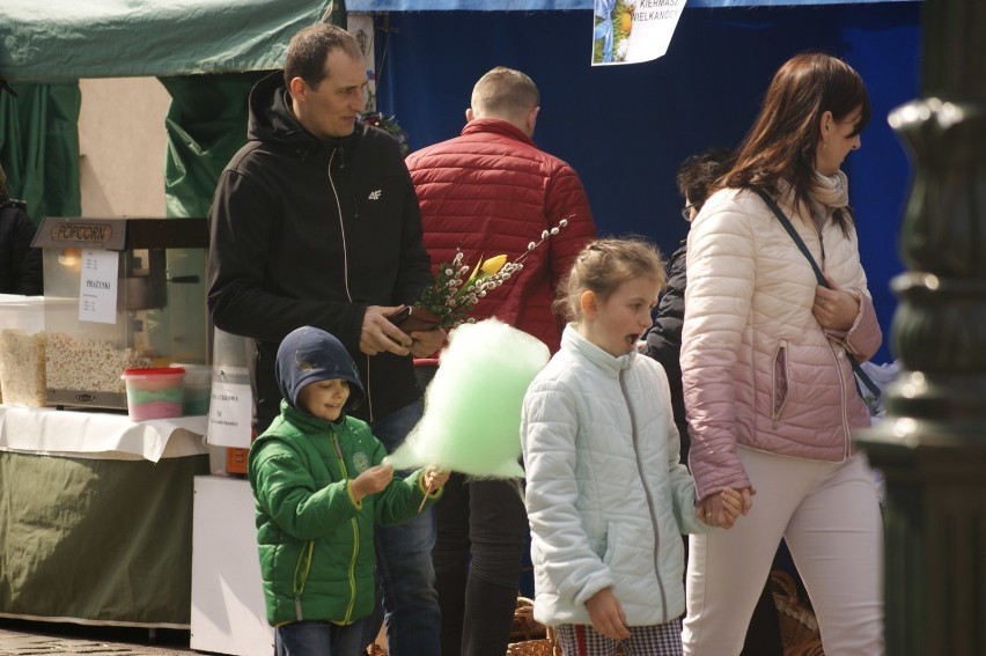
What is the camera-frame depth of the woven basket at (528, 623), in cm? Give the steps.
Opposite edges: (522, 596), (522, 641)
Real size across the line of sight: about 17.0 cm
Size in the image = 641 - 596 = 45 px
Focal length: about 3200 px
Depth = focal length * real size / size in the image = 3200 * 17.0 / 45 = 1208.9 cm
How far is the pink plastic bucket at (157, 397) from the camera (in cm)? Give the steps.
Opposite edges: (125, 393), (183, 393)
Real size across the line of sight: about 22.4 cm
Size in the image = 183 - 125 = 58 px
Depth = focal length * real size / size in the image = 3200 * 22.4 / 58 = 1235.9 cm
